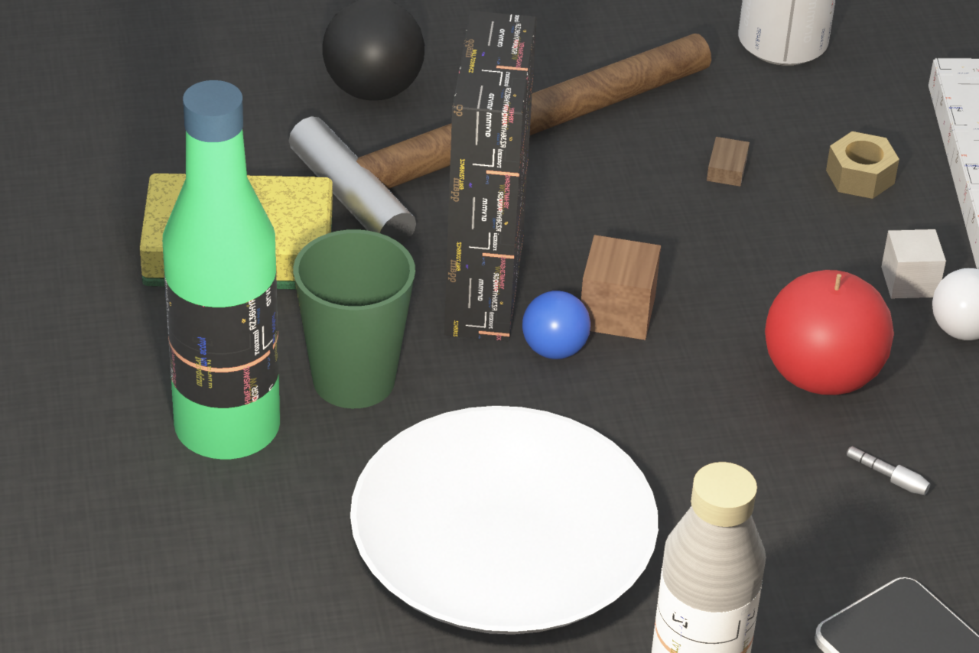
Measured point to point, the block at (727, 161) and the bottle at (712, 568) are 0.46 meters apart.
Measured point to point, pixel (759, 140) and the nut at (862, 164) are 0.08 meters apart.
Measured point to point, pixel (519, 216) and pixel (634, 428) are 0.14 meters apart.
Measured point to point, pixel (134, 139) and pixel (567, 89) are 0.28 meters apart.
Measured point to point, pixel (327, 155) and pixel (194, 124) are 0.31 meters apart.
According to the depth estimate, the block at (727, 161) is 1.62 meters from the camera.
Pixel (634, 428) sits 1.46 meters from the camera.
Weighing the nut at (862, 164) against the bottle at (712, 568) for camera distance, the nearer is the bottle.
